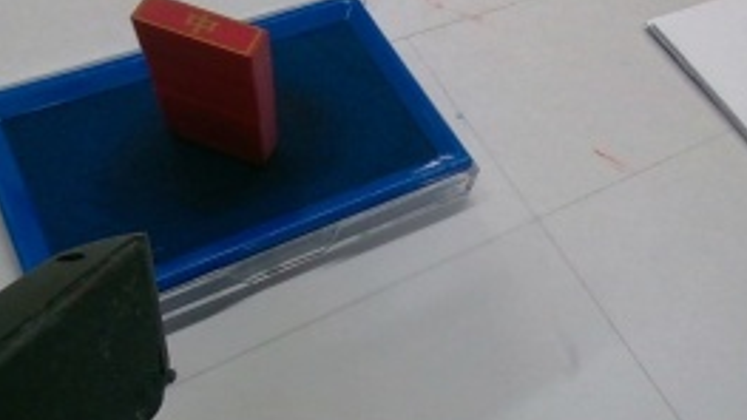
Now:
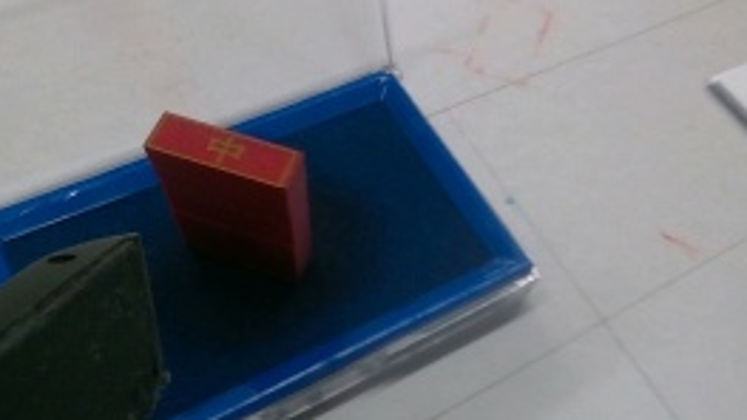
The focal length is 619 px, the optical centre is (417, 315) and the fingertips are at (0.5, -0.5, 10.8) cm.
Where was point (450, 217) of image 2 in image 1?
[402, 118]
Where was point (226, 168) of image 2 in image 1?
[200, 37]
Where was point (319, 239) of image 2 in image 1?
[285, 131]
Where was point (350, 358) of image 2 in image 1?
[305, 230]
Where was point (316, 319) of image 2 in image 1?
[277, 196]
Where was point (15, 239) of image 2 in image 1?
[16, 117]
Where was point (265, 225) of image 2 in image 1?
[234, 99]
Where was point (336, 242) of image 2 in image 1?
[300, 135]
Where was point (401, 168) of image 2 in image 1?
[361, 77]
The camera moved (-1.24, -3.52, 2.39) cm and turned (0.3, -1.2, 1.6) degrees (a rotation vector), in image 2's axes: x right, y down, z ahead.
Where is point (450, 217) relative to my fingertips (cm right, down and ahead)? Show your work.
Match in image 1: (402, 118)
Lens distortion: small
With the camera's turn undone = (402, 118) rotated by (-0.3, 1.2, -1.6) degrees = (410, 122)
Shift in y = 122 - 217 = -95 px
Pixels from centre = 122 - 315 = -193 px
Depth = (focal length * move down - pixels from centre * move ahead) / shift = (619 * (-3.52) - (-193) * 2.39) / (-95) = (-2178.88 - (-461.27)) / (-95) = -1717.61 / (-95) = 18.1 cm
Right of the camera = (x - centre x) * depth / focal length = (450 - 417) * 18.1 / 619 = 1.0 cm
Down from the camera = (y - centre y) * depth / focal length = (217 - 315) * 18.1 / 619 = -2.9 cm
Offset = (right, down, depth) - fingertips = (1.0, -2.9, 18.1) - (0.5, -0.5, 10.8) = (0.5, -2.4, 7.3) cm
Between the fingers? no
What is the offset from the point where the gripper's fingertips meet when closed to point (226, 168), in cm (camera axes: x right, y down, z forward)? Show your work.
Match in image 1: (200, 37)
Lens distortion: small
With the camera's turn undone = (200, 37) rotated by (-0.3, 1.2, -1.6) degrees = (207, 49)
Shift in y = 49 - 168 = -119 px
Pixels from centre = 49 - 315 = -266 px
Depth = (focal length * move down - pixels from centre * move ahead) / shift = (619 * (-3.52) - (-266) * 2.39) / (-119) = (-2178.88 - (-635.74)) / (-119) = -1543.14 / (-119) = 13.0 cm
Right of the camera = (x - centre x) * depth / focal length = (226 - 417) * 13.0 / 619 = -4.0 cm
Down from the camera = (y - centre y) * depth / focal length = (168 - 315) * 13.0 / 619 = -3.1 cm
Offset = (right, down, depth) - fingertips = (-4.0, -3.1, 13.0) - (0.5, -0.5, 10.8) = (-4.5, -2.6, 2.2) cm
Between the fingers? no
